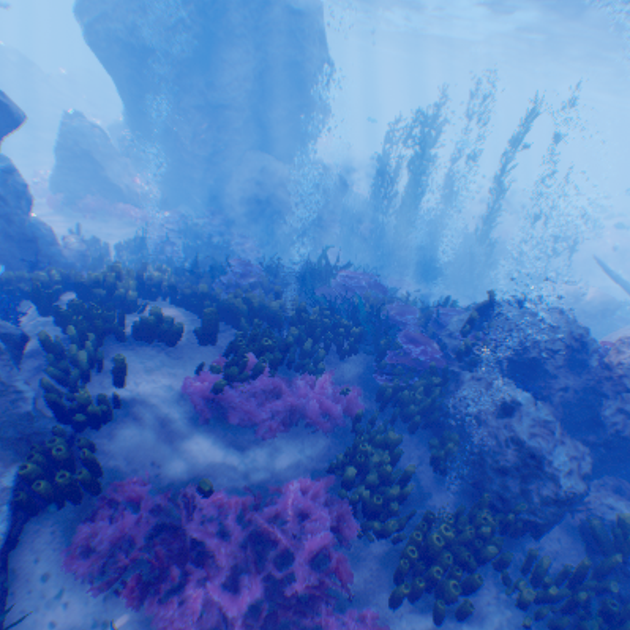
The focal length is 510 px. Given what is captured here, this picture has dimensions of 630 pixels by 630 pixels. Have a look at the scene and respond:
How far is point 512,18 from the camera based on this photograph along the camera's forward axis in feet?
97.8

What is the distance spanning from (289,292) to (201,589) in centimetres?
841

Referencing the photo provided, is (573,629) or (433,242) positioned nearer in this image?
(573,629)

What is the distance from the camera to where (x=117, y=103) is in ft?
155

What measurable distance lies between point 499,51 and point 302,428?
43589mm

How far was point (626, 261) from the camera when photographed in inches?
1359

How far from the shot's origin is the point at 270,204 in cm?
2221

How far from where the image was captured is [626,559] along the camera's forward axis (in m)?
6.71

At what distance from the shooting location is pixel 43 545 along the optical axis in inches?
237

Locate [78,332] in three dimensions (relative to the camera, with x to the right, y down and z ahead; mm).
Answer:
(-3702, 297, 8253)

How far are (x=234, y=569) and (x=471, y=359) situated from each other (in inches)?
218

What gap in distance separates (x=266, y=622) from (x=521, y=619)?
3.38 m

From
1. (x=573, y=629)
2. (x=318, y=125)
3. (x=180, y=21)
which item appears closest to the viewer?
(x=573, y=629)

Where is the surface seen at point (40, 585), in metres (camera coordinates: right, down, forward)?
(-3.07, 3.05, 5.79)

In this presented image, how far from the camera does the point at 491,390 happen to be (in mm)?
8210

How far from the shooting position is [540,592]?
6.49 metres

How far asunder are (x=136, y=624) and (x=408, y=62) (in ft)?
234

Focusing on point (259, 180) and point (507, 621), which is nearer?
point (507, 621)

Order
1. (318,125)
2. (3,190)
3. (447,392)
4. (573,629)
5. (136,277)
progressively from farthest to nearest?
1. (318,125)
2. (3,190)
3. (136,277)
4. (447,392)
5. (573,629)

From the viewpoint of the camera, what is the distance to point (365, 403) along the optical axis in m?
9.10

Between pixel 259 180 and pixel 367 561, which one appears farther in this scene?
pixel 259 180

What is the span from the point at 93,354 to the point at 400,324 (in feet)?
19.8

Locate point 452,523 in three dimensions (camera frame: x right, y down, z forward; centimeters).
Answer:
(190, 287, 670)
